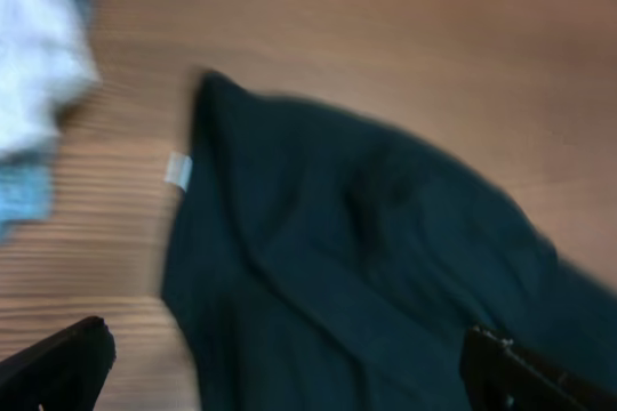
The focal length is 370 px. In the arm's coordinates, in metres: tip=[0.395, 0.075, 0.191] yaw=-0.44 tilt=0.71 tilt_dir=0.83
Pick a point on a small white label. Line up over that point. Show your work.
Small white label: at (179, 161)
Going straight down, the gripper lands at: (221, 303)
Offset right in the image ≈ -0.037 m
Offset up in the image ≈ 0.110 m
Image right, in the arm's axes = (cos(yaw), sin(yaw)) = (cos(-0.44), sin(-0.44)) = (0.905, -0.426)
Image up, in the arm's axes = (-sin(yaw), cos(yaw)) = (0.426, 0.905)
Move = offset right × image right + offset up × image up = -0.037 × (0.905, -0.426) + 0.110 × (0.426, 0.905) = (0.013, 0.115) m
Target = tip + move = (0.395, 0.075) + (0.013, 0.115) = (0.408, 0.190) m
Length of the move = √(0.013² + 0.115²) = 0.116 m
Lined up before the move (within 0.02 m)? 0.116 ≥ 0.02, so no
